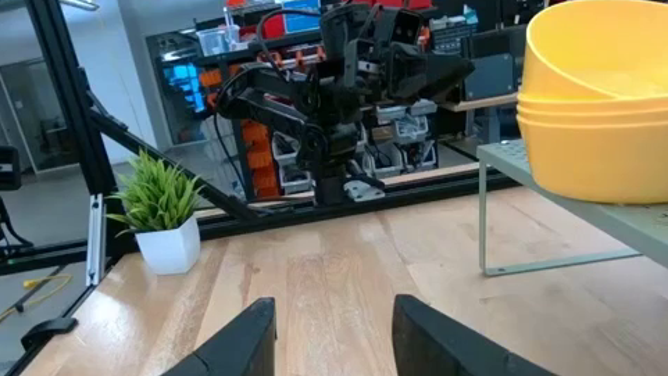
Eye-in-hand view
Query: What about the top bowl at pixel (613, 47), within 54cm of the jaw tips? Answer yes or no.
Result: Yes.
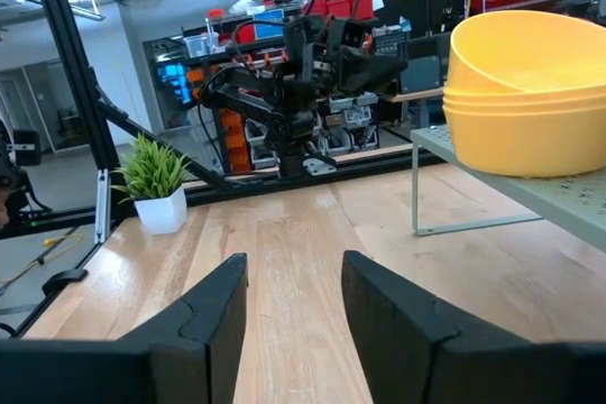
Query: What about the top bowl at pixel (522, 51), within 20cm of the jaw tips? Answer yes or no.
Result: No.
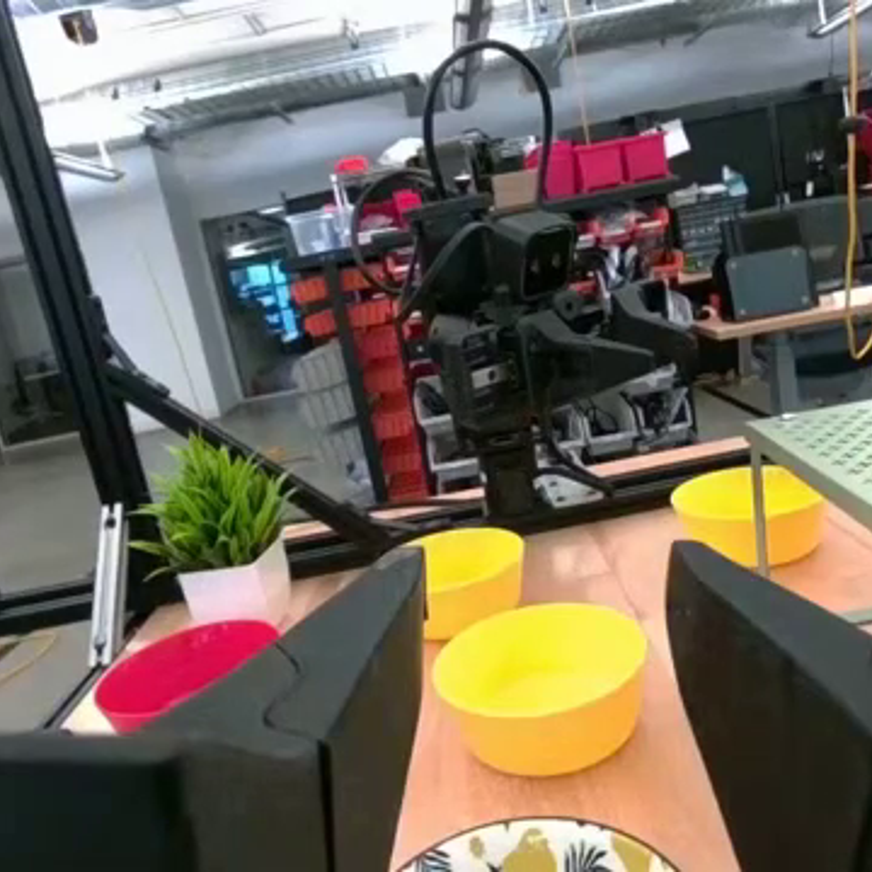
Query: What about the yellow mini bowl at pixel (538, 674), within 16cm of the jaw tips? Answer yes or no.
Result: No.
